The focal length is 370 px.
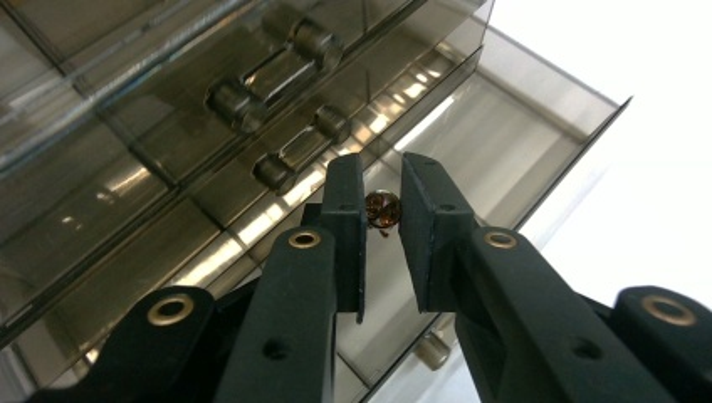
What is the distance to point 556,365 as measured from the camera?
0.046m

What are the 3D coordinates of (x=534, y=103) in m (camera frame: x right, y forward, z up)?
(0.089, 0.181, 0.049)

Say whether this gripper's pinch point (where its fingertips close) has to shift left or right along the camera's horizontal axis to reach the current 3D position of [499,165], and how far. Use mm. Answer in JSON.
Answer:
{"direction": "right", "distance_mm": 57}

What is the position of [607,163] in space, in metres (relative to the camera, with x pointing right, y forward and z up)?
(0.118, 0.170, 0.018)

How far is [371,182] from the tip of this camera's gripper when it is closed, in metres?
0.059

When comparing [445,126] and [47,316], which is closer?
[47,316]

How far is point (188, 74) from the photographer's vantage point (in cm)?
7.6

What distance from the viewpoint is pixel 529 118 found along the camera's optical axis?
0.180 metres

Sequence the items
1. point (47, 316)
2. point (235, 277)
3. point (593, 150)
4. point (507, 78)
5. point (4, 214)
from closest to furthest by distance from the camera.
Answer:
point (4, 214), point (47, 316), point (235, 277), point (593, 150), point (507, 78)

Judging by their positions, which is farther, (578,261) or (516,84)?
(516,84)

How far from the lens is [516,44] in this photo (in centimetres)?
20.4

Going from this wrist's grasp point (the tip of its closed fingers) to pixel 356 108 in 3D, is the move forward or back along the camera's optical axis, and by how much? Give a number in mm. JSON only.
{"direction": "forward", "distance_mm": 27}

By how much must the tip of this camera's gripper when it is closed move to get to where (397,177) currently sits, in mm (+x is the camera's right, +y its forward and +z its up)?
(9, 58, 13)

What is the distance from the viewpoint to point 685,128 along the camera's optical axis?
17.5 centimetres

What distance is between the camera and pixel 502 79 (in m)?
0.194

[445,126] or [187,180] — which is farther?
[445,126]

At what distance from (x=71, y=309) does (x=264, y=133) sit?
0.229 feet

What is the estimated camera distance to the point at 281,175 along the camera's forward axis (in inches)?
4.36

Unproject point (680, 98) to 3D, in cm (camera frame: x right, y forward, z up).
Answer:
(16.4, 18.2, 5.2)

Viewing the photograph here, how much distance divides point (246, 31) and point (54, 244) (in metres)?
0.062

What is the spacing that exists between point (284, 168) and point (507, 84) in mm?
136

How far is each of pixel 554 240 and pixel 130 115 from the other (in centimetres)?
15.8

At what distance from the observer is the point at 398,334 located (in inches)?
5.63

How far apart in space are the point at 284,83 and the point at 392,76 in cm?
6.9

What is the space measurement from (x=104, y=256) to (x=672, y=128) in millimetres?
238

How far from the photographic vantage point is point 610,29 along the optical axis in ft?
0.674

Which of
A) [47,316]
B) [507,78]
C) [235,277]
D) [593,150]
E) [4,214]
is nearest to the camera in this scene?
[4,214]
